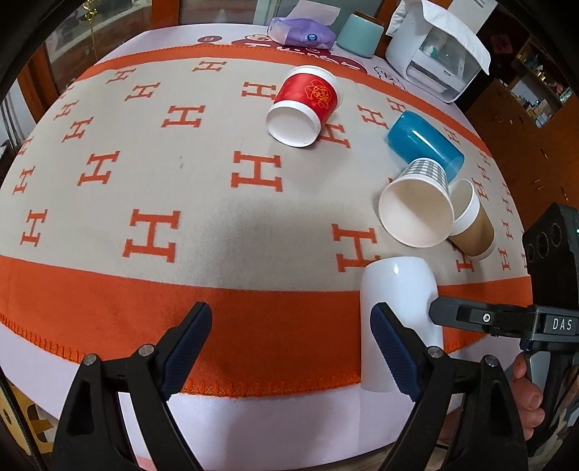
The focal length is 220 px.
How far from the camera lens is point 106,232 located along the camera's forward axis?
140mm

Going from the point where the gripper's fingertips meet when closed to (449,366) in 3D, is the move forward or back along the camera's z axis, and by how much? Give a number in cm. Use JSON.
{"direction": "back", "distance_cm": 7.6}

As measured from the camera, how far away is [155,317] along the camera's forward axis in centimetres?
13.1

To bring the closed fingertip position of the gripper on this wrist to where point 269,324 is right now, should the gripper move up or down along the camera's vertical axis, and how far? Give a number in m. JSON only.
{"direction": "down", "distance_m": 0.020}

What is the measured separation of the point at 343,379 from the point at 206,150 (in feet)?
0.758

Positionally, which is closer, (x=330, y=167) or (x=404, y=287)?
(x=404, y=287)

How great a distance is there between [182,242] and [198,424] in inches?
5.40

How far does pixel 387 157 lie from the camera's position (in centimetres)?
24.8

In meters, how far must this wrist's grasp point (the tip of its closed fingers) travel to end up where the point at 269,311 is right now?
0.028

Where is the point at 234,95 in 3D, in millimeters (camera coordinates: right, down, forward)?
(-68, -190, 229)

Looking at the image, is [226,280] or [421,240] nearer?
[226,280]

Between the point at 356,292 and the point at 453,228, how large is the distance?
0.431 ft

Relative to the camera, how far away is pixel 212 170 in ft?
0.599

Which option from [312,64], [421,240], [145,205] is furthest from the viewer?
[312,64]

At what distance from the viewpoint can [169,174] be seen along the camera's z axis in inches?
6.74

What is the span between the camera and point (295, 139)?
0.668 ft

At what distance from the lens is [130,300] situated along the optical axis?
0.129 metres

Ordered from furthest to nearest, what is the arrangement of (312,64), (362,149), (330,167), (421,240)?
(312,64) > (362,149) > (330,167) > (421,240)

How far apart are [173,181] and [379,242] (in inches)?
7.65

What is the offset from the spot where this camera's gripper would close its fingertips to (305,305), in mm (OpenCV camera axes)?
(13, 9, 29)

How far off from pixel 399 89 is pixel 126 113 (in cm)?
53.9

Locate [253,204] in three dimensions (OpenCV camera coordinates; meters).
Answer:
(-0.028, -0.034, 0.180)

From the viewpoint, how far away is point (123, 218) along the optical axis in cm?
14.8

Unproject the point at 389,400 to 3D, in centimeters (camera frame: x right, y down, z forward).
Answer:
(8.8, 13.4, 14.5)

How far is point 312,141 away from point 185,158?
0.121 m

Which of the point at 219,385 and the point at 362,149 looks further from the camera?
the point at 362,149

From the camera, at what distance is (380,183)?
226mm
